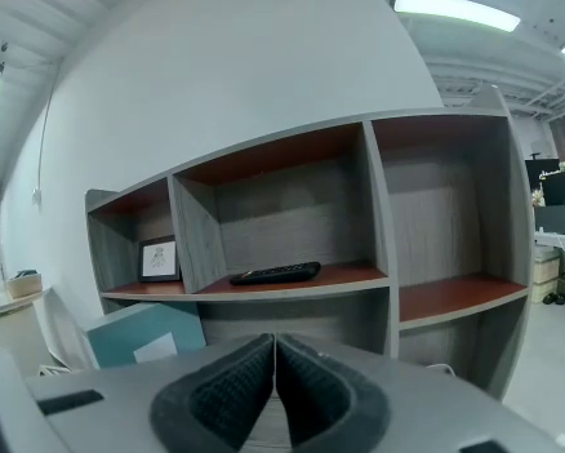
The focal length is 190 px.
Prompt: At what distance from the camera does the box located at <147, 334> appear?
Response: 27.2 cm.

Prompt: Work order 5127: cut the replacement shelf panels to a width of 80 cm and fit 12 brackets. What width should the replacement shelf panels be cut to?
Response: The replacement shelf panels should be cut to a width of 80 cm.

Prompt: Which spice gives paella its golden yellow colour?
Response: Saffron

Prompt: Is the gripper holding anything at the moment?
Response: No, nothing

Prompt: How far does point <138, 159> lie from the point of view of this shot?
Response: 48.2 cm.

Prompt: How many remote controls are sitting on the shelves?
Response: One

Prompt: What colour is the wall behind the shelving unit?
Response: White

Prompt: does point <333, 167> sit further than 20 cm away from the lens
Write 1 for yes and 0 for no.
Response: 1

